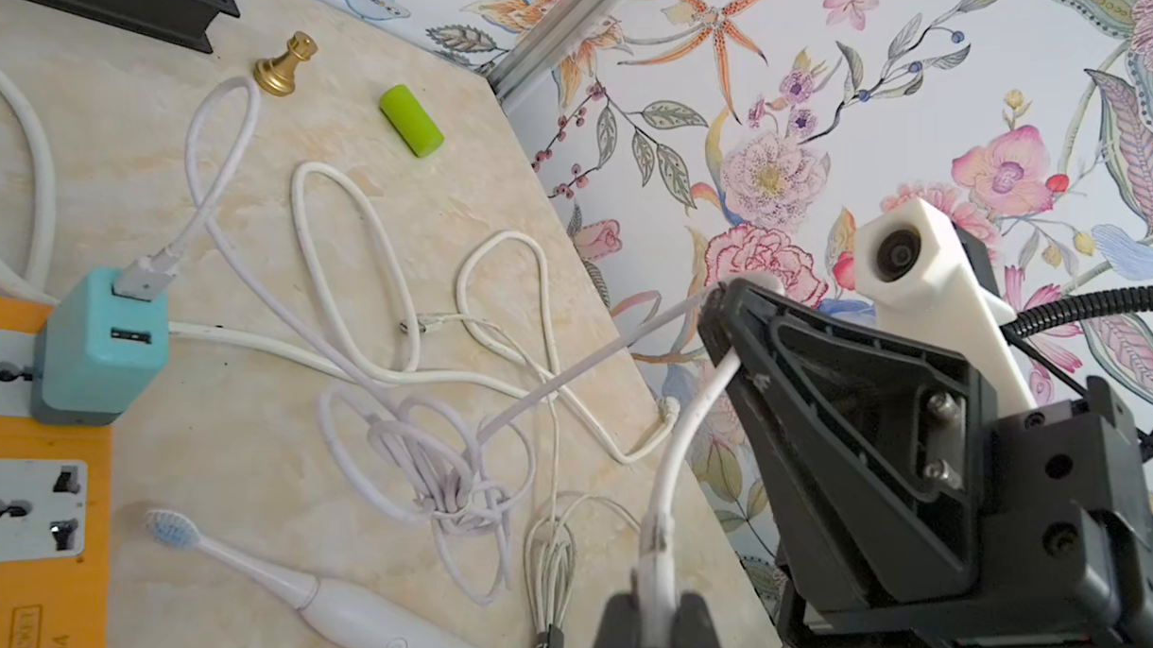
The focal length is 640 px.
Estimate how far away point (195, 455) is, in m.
0.300
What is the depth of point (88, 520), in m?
0.230
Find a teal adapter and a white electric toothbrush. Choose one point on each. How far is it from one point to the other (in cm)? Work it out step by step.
Teal adapter: at (103, 343), depth ≈ 22.3 cm
White electric toothbrush: at (342, 610), depth ≈ 29.6 cm
Offset in the image plane ≈ 13.3 cm
Depth offset = 29.6 - 22.3 = 7.3 cm
Distance = sqrt(offset in the image plane^2 + depth offset^2) = sqrt(13.3^2 + 7.3^2) = 15.2 cm
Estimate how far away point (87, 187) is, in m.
0.328
